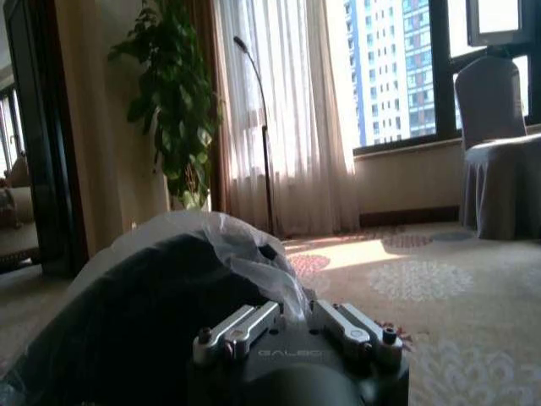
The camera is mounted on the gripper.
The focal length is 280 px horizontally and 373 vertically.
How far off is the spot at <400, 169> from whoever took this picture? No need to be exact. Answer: approximately 2.2 m
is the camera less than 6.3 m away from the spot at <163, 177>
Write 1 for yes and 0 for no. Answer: 1
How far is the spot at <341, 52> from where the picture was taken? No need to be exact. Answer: approximately 2.3 m
